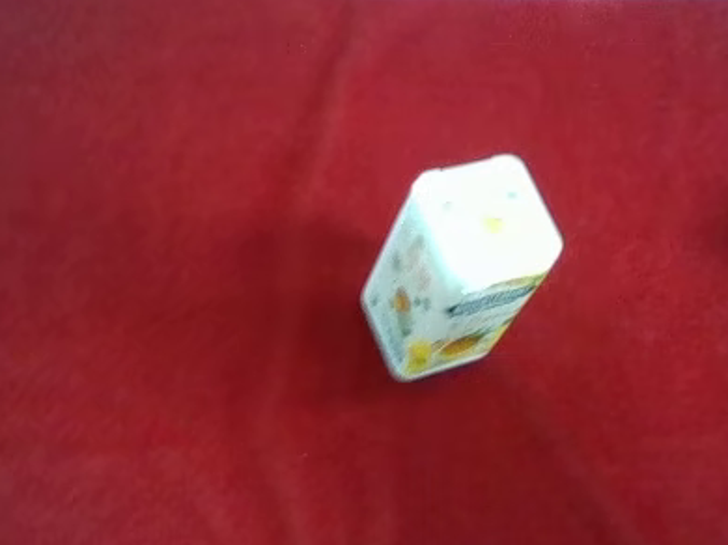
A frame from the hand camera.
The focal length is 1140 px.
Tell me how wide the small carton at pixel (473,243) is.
5.3 cm.
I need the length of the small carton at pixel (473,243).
9.0 cm.
